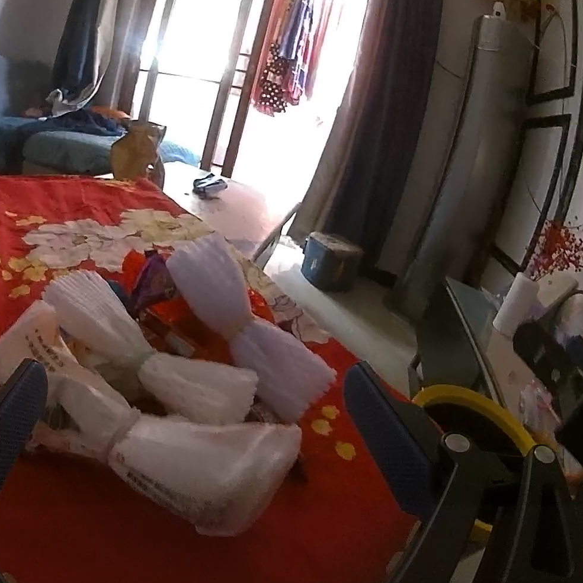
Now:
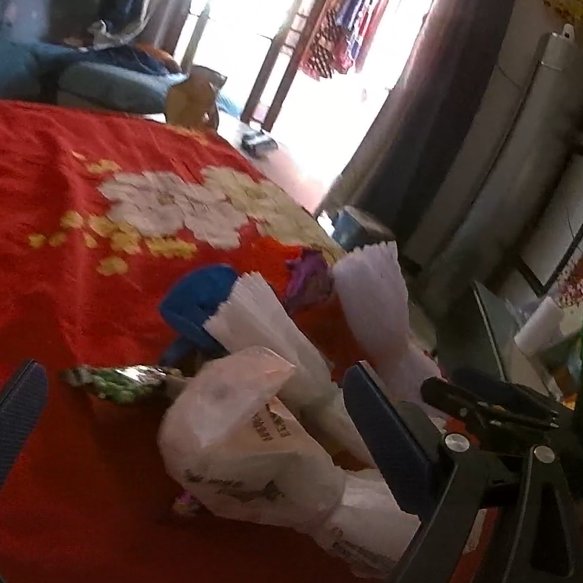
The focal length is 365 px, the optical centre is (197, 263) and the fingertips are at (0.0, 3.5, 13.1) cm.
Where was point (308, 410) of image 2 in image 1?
[131, 371]
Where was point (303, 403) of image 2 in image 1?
[123, 363]
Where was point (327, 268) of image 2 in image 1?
[165, 264]
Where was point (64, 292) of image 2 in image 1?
out of view
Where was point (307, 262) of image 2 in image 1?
[148, 261]
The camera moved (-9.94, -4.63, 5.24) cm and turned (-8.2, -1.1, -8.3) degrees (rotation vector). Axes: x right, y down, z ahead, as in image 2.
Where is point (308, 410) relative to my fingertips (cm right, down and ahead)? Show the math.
Same point in image 1: (131, 371)
Lens distortion: too large to triangulate
Depth ≈ 16.3 cm
Right of the camera ≈ 5.4 cm
Down from the camera ≈ 7.2 cm
From the fingertips = (right, down, depth) − fingertips = (5.4, 7.2, 16.3) − (0.0, 3.5, 13.1) = (5.4, 3.7, 3.2) cm
Between the fingers? no
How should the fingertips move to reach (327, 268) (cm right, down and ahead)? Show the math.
Same point in image 1: (165, 264)
Lens distortion: small
With the camera's turn undone = (165, 264) rotated by (8.2, 1.1, 8.3) degrees = (176, 207)
Disparity in x = 176 − 327 = -151 px
Pixels from centre = 176 − 197 = -21 px
Depth = (focal length × move right − pixels from centre × move ahead) ÷ disparity = (365 × (-9.94) − (-21) × 5.24) ÷ (-151) = (-3628.1 − (-110.04)) ÷ (-151) = -3518.06 ÷ (-151) = 23.3 cm
Right of the camera ≈ 8.6 cm
Down from the camera ≈ 0.3 cm
From the fingertips = (right, down, depth) − fingertips = (8.6, 0.3, 23.3) − (0.0, 3.5, 13.1) = (8.6, -3.2, 10.2) cm
Between the fingers? no
